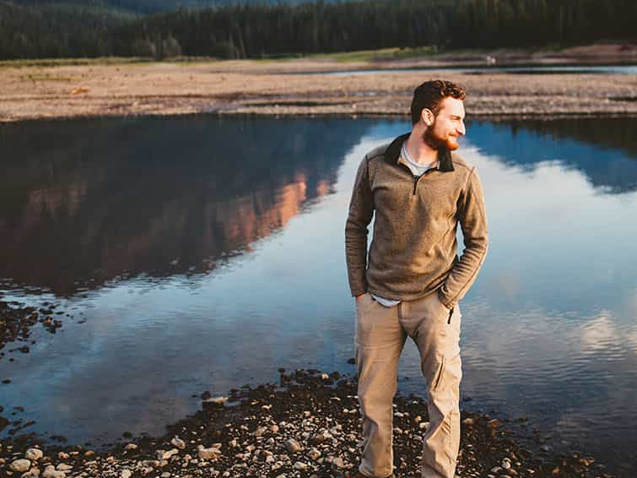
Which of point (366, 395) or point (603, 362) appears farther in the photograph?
point (603, 362)

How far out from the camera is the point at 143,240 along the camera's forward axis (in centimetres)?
1748

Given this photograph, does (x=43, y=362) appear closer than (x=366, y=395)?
No

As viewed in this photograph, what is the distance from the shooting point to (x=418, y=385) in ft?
29.6

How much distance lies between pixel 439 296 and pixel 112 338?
6.67m

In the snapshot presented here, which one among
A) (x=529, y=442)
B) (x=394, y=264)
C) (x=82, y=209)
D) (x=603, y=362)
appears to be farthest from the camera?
(x=82, y=209)

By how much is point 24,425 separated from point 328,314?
4606 mm

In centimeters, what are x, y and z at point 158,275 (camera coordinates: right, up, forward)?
(-289, -67, 1467)

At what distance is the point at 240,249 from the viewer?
53.8 ft

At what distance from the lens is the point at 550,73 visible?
252ft

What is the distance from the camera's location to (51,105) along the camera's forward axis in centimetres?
5648

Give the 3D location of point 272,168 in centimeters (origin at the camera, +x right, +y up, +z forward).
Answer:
(-153, 244, 2677)

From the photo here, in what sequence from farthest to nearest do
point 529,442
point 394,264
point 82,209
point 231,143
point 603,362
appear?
point 231,143
point 82,209
point 603,362
point 529,442
point 394,264

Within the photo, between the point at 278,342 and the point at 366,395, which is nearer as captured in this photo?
the point at 366,395

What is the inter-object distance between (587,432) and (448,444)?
6.61ft

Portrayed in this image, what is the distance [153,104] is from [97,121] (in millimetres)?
11386

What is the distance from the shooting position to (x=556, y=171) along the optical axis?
24.0 m

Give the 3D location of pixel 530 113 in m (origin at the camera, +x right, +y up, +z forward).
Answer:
(11.76, 6.98, 41.13)

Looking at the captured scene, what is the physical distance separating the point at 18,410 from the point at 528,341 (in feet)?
20.5

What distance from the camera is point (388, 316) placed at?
6284mm

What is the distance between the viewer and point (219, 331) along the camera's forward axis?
11.4m

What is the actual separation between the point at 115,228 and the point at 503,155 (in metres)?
14.9

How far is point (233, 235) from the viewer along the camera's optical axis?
17687 mm
